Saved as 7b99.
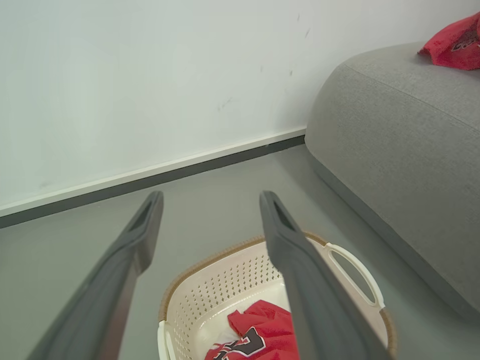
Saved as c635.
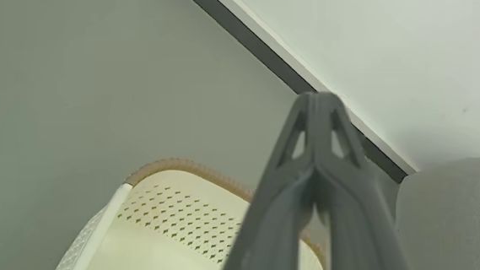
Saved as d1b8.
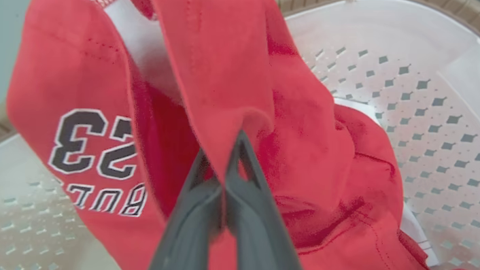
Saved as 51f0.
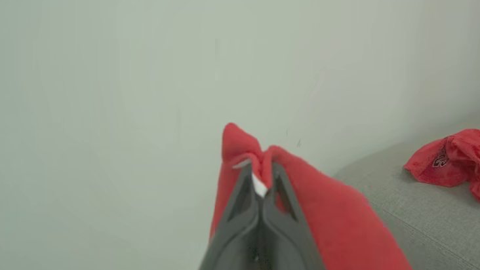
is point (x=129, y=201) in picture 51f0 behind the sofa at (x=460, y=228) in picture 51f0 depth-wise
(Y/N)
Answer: Y
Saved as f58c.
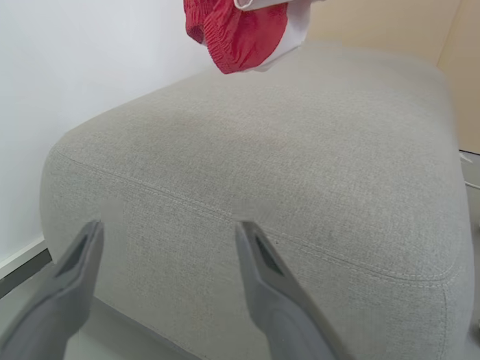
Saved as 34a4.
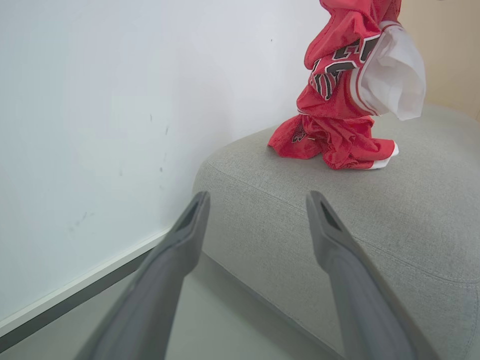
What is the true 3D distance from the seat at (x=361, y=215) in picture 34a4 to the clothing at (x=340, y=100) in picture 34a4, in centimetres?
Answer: That's roughly 17.8 centimetres.
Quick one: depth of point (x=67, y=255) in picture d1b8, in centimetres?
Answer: 21.6 centimetres.
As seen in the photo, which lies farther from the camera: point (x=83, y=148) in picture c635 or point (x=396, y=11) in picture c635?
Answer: Point (x=396, y=11) in picture c635, I'd say.
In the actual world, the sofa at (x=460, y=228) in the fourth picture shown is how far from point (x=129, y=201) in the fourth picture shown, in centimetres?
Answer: 57.2 centimetres
